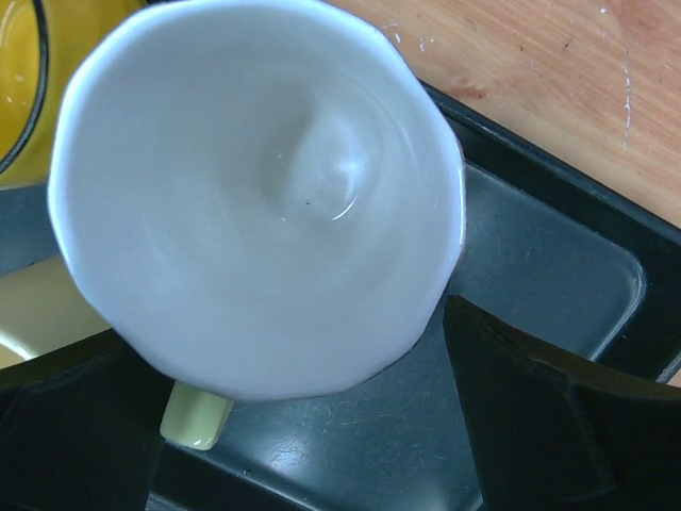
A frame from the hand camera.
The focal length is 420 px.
How far away does the spot at pixel x=126, y=181 sit from the point where this was shot? 8.8 cm.
Depth estimate for the spot at pixel x=557, y=333, please. 20.2 cm.
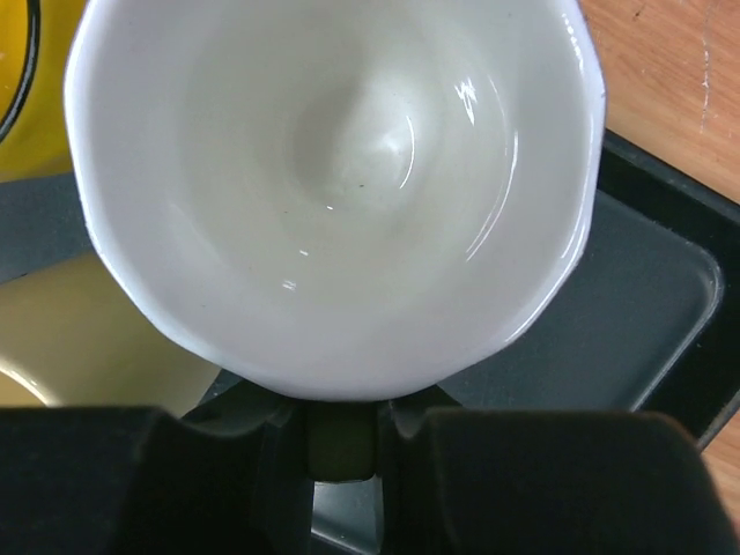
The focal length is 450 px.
How far away does the spot at pixel x=652, y=363 sit from the point where this was shot? 19.8 cm.
Depth estimate for the spot at pixel x=370, y=155, please. 10.3 cm.
